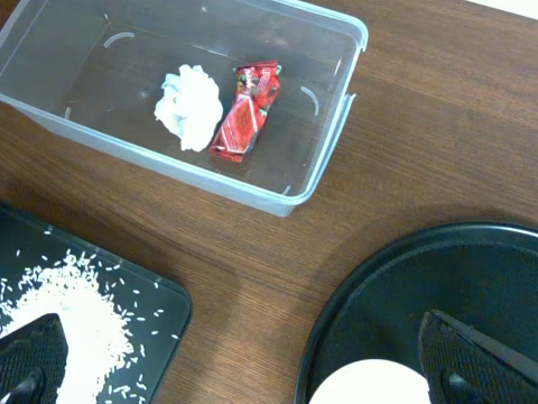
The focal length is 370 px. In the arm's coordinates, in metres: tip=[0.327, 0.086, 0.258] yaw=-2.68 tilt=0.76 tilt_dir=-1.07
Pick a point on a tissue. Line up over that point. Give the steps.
Tissue: at (188, 110)
Spot straight below the gripper: (253, 321)
Gap right in the picture: about -0.065 m
Gap up in the picture: about 0.206 m
Picture right, in the arm's axes = (cos(yaw), sin(yaw)) = (cos(-2.68), sin(-2.68)) = (-0.895, -0.445)
Picture up, in the arm's axes = (-sin(yaw), cos(yaw)) = (0.445, -0.895)
Move = gap right * picture right + gap up * picture up = -0.065 * (-0.895, -0.445) + 0.206 * (0.445, -0.895) = (0.150, -0.155) m
Goal = tip + move = (0.327, 0.086) + (0.150, -0.155) = (0.477, -0.069) m
Length of the move = sqrt(0.150^2 + (-0.155)^2) = 0.216 m
Lined up to begin with (within 0.02 m)? 0.216 >= 0.02, so no
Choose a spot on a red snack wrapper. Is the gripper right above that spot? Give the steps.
Red snack wrapper: at (258, 76)
Spot straight below the gripper: (253, 321)
Gap right in the picture: about 0.007 m
Gap up in the picture: about 0.254 m
Picture right, in the arm's axes = (cos(yaw), sin(yaw)) = (cos(-2.68), sin(-2.68)) = (-0.895, -0.445)
Picture up, in the arm's axes = (-sin(yaw), cos(yaw)) = (0.445, -0.895)
Move = gap right * picture right + gap up * picture up = 0.007 * (-0.895, -0.445) + 0.254 * (0.445, -0.895) = (0.107, -0.230) m
Goal = tip + move = (0.327, 0.086) + (0.107, -0.230) = (0.434, -0.144) m
Length of the move = sqrt(0.107^2 + (-0.230)^2) = 0.254 m
Lined up (within 0.02 m)? 0.254 >= 0.02, so no
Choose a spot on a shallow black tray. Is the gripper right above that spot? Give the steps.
Shallow black tray: at (499, 274)
Spot straight below the gripper: (253, 321)
Gap right in the picture: about 0.241 m
Gap up in the picture: about 0.044 m
Picture right, in the arm's axes = (cos(yaw), sin(yaw)) = (cos(-2.68), sin(-2.68)) = (-0.895, -0.445)
Picture up, in the arm's axes = (-sin(yaw), cos(yaw)) = (0.445, -0.895)
Move = gap right * picture right + gap up * picture up = 0.241 * (-0.895, -0.445) + 0.044 * (0.445, -0.895) = (-0.196, -0.147) m
Goal = tip + move = (0.327, 0.086) + (-0.196, -0.147) = (0.131, -0.061) m
Length of the move = sqrt((-0.196)^2 + (-0.147)^2) = 0.245 m
Lined up (within 0.02 m)? 0.245 >= 0.02, so no
